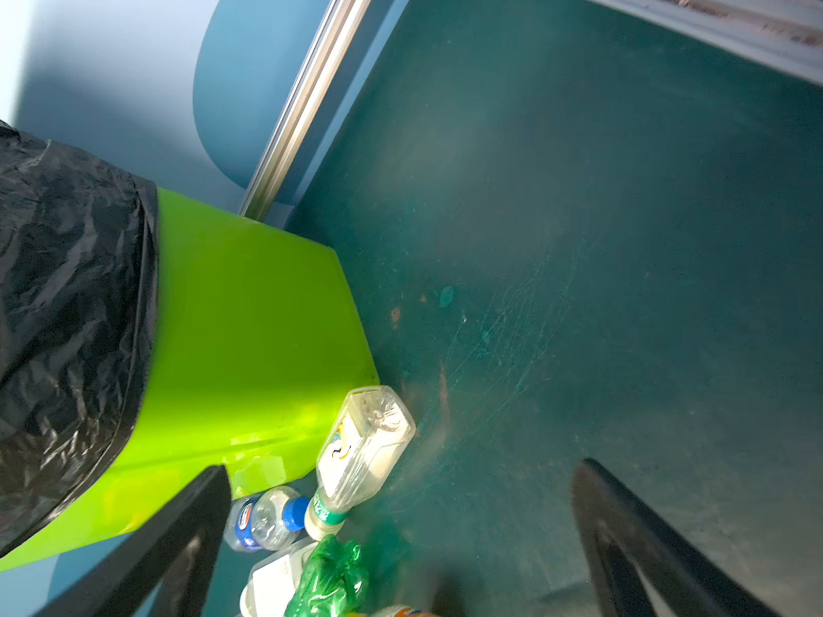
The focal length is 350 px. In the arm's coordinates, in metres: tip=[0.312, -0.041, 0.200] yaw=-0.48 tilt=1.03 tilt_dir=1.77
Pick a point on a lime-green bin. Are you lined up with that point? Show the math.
Lime-green bin: pixel (261, 350)
Spot straight below the gripper: (599, 424)
Error right in the image ≈ -0.214 m
Error up in the image ≈ 0.051 m
Image right, in the arm's axes = (cos(yaw), sin(yaw)) = (cos(-0.48), sin(-0.48)) = (0.887, -0.462)
Image up, in the arm's axes = (-sin(yaw), cos(yaw)) = (0.462, 0.887)
Move = error right × image right + error up × image up = -0.214 × (0.887, -0.462) + 0.051 × (0.462, 0.887) = (-0.166, 0.144) m
New position = tip + move = (0.312, -0.041) + (-0.166, 0.144) = (0.146, 0.103) m
Distance to move = √((-0.166)² + 0.144²) = 0.220 m
Lined up (within 0.02 m)? 0.220 ≥ 0.02, so no
